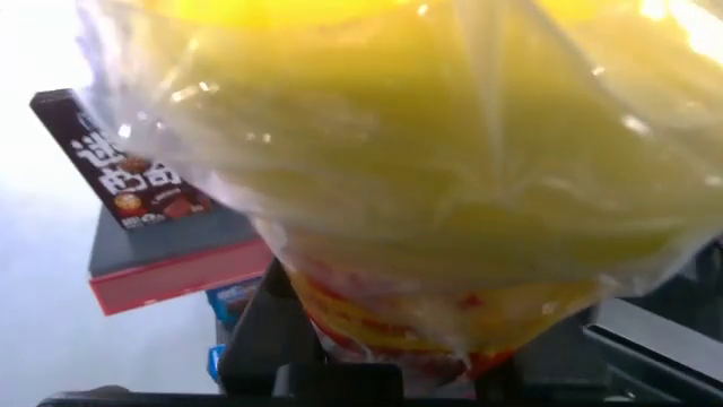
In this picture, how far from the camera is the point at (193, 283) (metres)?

Roughly 0.364 m from the viewpoint.

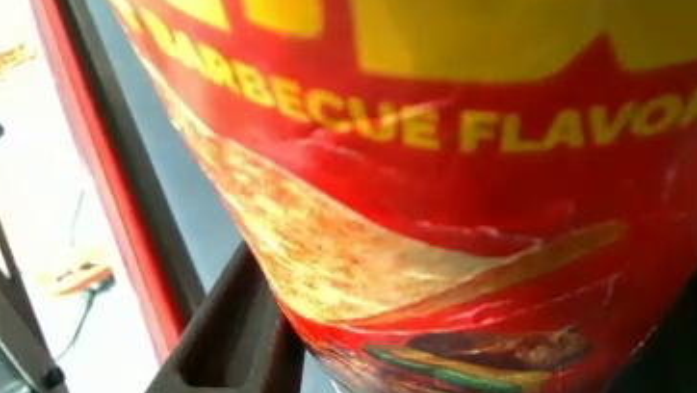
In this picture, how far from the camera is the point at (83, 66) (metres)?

Roughly 0.252 m from the viewpoint.

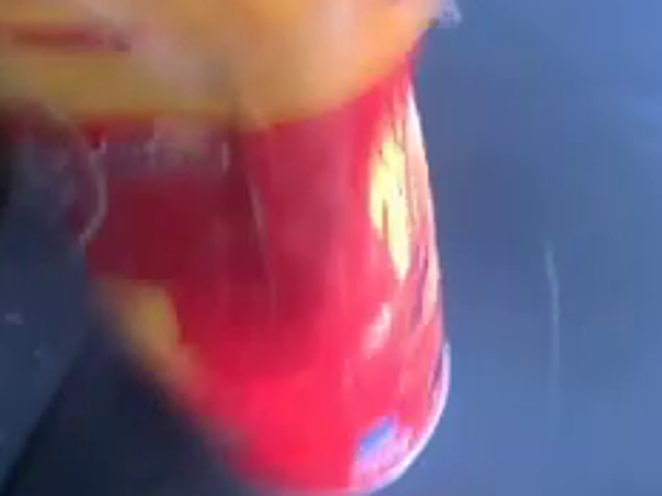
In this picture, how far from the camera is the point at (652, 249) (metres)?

Roughly 0.262 m from the viewpoint.

